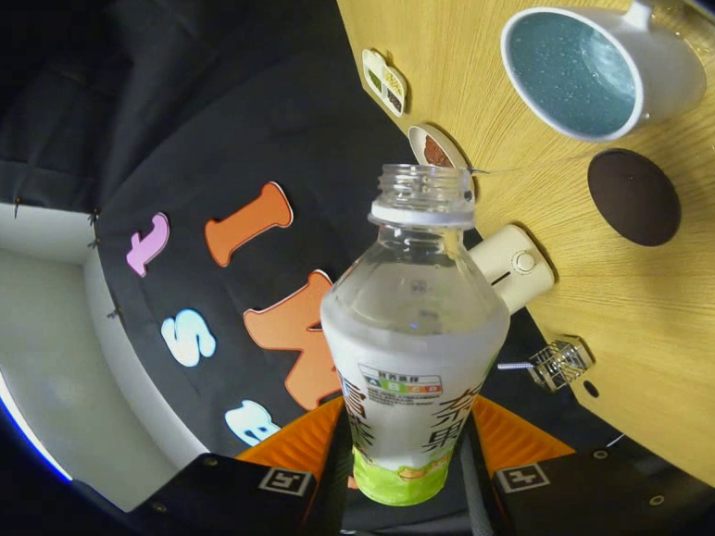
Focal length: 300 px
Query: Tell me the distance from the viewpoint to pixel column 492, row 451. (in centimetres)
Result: 8.2 centimetres.
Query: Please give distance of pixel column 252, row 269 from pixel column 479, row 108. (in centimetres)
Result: 69.5 centimetres.
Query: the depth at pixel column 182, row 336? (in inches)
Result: 33.7 inches.
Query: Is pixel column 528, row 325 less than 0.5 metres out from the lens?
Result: No.
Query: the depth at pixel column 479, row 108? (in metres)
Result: 0.279 metres.
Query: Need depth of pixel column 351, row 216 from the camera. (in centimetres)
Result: 73.4 centimetres.
